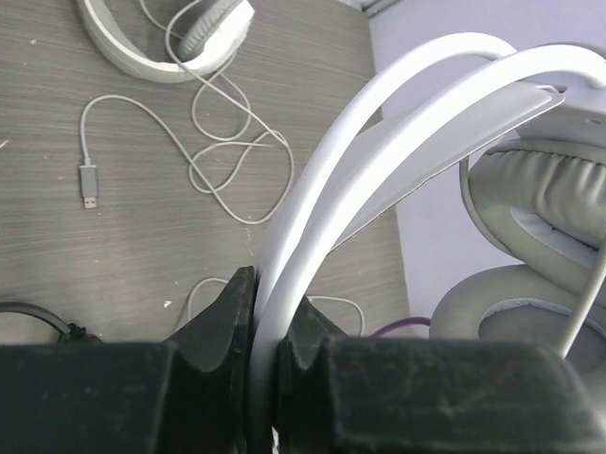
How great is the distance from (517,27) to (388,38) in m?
0.250

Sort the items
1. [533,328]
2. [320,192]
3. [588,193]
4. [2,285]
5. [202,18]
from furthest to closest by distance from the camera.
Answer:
1. [202,18]
2. [2,285]
3. [533,328]
4. [588,193]
5. [320,192]

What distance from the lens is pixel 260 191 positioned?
0.603m

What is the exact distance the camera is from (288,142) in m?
0.656

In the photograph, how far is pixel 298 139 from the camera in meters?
0.676

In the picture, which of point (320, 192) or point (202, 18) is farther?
point (202, 18)

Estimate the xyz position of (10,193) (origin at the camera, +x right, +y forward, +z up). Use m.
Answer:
(-0.288, 0.378, 0.033)

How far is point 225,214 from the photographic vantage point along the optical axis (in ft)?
1.820

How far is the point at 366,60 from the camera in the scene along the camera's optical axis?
84.6 centimetres

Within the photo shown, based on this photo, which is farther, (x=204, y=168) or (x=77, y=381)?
(x=204, y=168)

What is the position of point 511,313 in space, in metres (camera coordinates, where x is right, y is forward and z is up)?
(0.102, 0.209, -0.043)

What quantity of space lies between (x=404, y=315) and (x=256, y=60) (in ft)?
1.805

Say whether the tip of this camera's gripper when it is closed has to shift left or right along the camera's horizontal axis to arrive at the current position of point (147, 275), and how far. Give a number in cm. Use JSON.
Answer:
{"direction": "left", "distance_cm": 16.8}

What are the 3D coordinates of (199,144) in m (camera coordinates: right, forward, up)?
(-0.139, 0.539, 0.111)

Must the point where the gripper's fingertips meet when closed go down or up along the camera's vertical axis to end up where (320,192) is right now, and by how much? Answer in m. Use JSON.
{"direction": "up", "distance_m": 0.027}

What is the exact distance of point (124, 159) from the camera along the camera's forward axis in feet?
1.521

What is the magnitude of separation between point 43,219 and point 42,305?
0.086m

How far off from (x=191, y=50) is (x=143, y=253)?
247mm

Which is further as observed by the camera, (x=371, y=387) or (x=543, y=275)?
(x=543, y=275)

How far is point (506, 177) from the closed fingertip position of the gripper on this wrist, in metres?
0.109

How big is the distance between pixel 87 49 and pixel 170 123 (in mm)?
123

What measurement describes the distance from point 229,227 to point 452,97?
48.8 centimetres

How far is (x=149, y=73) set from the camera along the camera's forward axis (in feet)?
1.500

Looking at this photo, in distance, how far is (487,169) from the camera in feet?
0.597

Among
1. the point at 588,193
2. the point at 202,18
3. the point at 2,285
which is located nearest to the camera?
the point at 588,193

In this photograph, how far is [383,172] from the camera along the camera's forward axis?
0.085m

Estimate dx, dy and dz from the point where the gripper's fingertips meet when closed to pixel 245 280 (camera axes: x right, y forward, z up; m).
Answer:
(-0.002, -0.028, 0.003)
